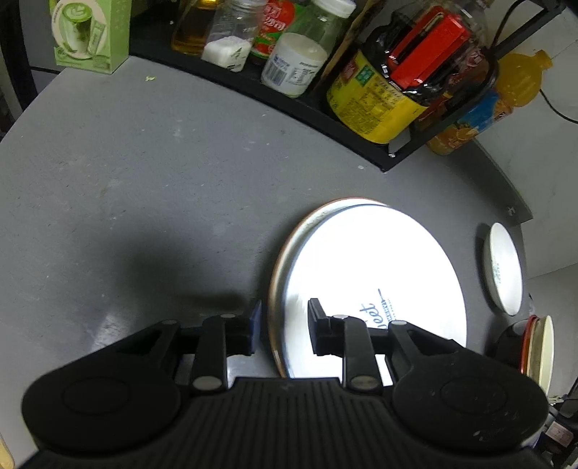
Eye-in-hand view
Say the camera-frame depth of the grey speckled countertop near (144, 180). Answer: Approx. 17.4 centimetres
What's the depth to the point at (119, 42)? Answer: Approx. 16.7 centimetres
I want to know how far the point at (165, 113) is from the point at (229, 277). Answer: Approx. 15.1 centimetres
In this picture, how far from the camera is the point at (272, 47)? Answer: Approx. 23.8 centimetres
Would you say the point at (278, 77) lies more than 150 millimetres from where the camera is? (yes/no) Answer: Yes
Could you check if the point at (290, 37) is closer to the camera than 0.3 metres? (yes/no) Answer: Yes
